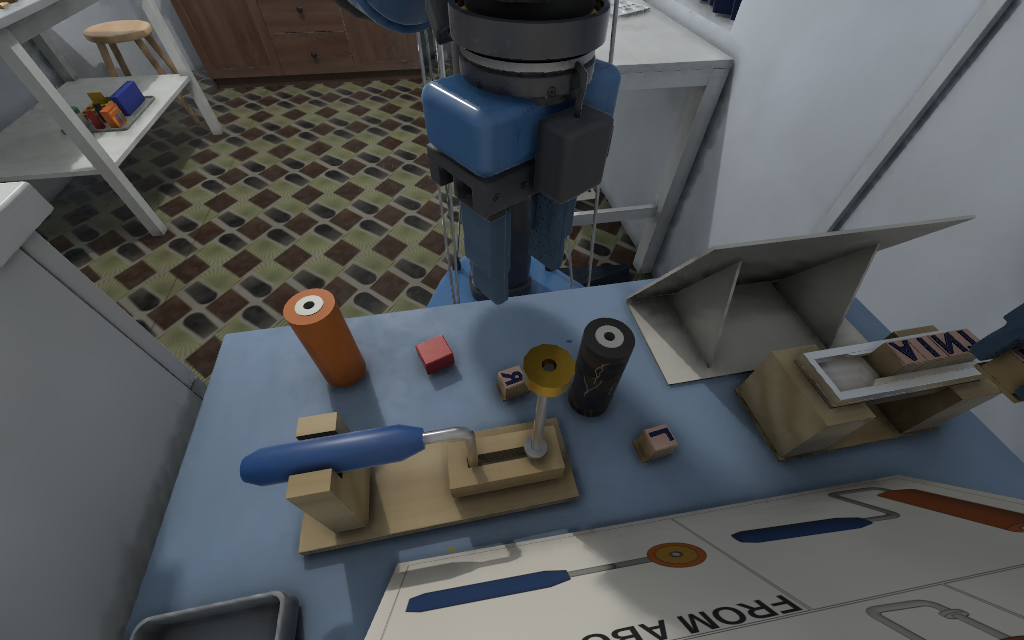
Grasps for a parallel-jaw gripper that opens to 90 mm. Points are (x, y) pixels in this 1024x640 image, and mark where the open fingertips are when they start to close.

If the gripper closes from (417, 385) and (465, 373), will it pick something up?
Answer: No

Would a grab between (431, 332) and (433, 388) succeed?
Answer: Yes

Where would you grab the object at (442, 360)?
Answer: [[412, 368], [458, 348]]

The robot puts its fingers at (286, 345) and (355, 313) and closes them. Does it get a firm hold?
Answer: Yes

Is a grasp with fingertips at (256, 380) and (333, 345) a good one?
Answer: No

